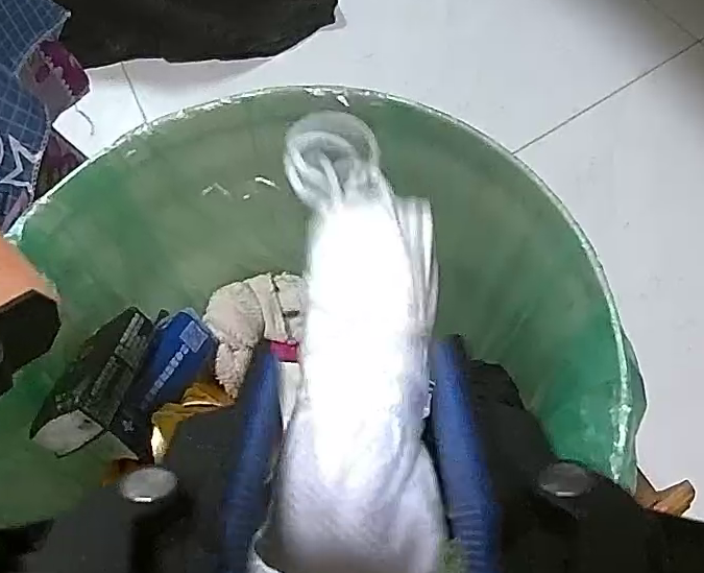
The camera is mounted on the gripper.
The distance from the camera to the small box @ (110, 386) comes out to 25 centimetres.
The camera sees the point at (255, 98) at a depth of 24 centimetres.
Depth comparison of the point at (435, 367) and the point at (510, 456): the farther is the point at (435, 367).
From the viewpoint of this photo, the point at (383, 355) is 10 centimetres away.
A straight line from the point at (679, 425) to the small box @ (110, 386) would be 56 centimetres long.
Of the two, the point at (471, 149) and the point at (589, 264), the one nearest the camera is the point at (589, 264).
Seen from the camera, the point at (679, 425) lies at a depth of 59 centimetres.
